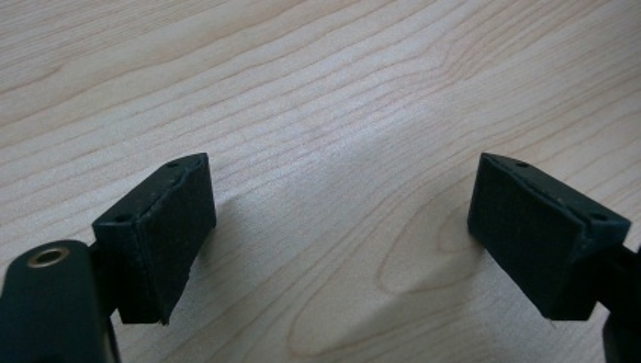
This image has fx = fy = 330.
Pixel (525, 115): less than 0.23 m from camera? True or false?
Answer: true
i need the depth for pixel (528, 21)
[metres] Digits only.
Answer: 0.139
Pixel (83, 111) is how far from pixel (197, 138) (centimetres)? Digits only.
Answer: 4.4
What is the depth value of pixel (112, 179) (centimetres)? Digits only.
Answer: 10.7
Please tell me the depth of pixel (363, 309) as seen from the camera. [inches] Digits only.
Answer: 3.6
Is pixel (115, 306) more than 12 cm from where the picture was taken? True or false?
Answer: false
